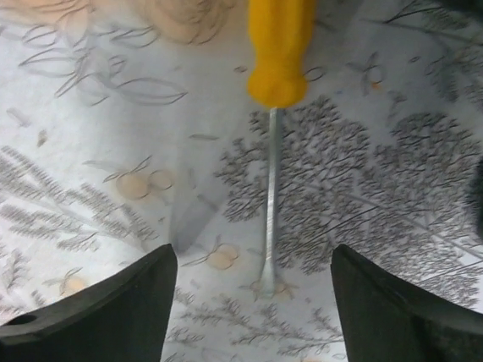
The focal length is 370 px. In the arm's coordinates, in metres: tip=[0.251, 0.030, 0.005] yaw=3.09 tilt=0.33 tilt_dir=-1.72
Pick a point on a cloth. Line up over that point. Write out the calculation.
Cloth: pixel (52, 103)
Spot straight below the gripper: (252, 245)
Offset right in the image ≈ -0.065 m
Offset up in the image ≈ 0.061 m
Image right, in the arm's axes = (cos(yaw), sin(yaw)) = (cos(3.09), sin(3.09)) = (-0.999, 0.052)
Image up, in the arm's axes = (-sin(yaw), cos(yaw)) = (-0.052, -0.999)
Move = offset right × image right + offset up × image up = -0.065 × (-0.999, 0.052) + 0.061 × (-0.052, -0.999) = (0.062, -0.064) m
Target = tip + move = (0.251, 0.030) + (0.062, -0.064) = (0.313, -0.034) m
Distance to move = √(0.062² + (-0.064)²) = 0.089 m
Lined up before moving (within 0.02 m)? 0.089 ≥ 0.02, so no
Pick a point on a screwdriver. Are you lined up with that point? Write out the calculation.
Screwdriver: pixel (279, 17)
Spot straight below the gripper: (252, 245)
Offset right in the image ≈ 0.008 m
Offset up in the image ≈ 0.087 m
Image right, in the arm's axes = (cos(yaw), sin(yaw)) = (cos(3.09), sin(3.09)) = (-0.999, 0.052)
Image up, in the arm's axes = (-sin(yaw), cos(yaw)) = (-0.052, -0.999)
Move = offset right × image right + offset up × image up = 0.008 × (-0.999, 0.052) + 0.087 × (-0.052, -0.999) = (-0.013, -0.086) m
Target = tip + move = (0.251, 0.030) + (-0.013, -0.086) = (0.238, -0.056) m
Distance to move = √((-0.013)² + (-0.086)²) = 0.087 m
Lined up (within 0.02 m)? 0.087 ≥ 0.02, so no
